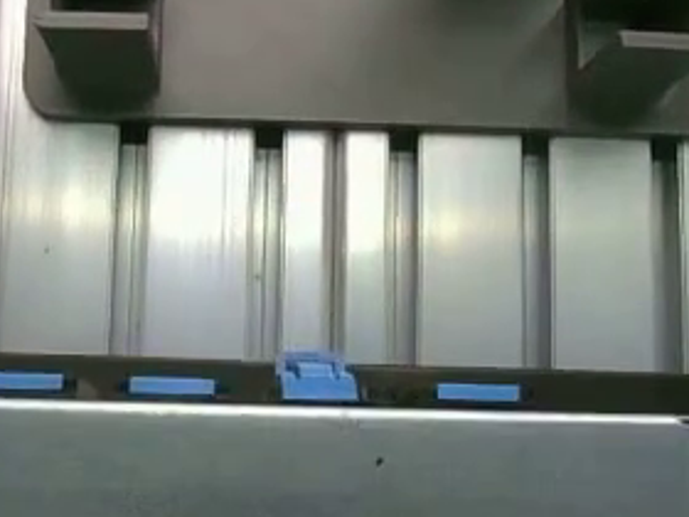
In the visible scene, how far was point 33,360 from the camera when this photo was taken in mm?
256

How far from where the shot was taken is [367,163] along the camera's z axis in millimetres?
291

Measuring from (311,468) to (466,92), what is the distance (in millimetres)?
206

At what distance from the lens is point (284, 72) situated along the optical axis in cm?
28.9

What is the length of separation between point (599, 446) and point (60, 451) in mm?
60

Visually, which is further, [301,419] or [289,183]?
[289,183]

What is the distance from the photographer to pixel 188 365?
0.860 feet

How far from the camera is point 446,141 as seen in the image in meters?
0.29

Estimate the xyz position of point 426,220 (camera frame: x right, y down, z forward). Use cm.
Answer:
(2.4, -1.1, 28.9)

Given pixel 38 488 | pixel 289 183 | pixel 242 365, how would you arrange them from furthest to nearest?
pixel 289 183, pixel 242 365, pixel 38 488

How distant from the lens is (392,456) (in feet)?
0.35

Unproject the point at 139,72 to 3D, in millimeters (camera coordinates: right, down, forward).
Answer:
(-59, -53, 276)

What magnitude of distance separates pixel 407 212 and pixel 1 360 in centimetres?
12.3

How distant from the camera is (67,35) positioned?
0.26 metres

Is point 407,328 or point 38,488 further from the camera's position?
point 407,328

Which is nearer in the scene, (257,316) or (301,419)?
(301,419)

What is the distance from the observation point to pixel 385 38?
11.58 inches

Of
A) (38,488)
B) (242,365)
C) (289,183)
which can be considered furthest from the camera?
(289,183)

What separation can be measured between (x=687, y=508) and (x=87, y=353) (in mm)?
195

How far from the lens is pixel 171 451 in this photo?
0.10 meters

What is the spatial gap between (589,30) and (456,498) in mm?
216

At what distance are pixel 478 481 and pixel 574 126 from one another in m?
0.21

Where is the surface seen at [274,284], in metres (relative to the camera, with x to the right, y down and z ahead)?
(-0.021, 0.008, 0.281)
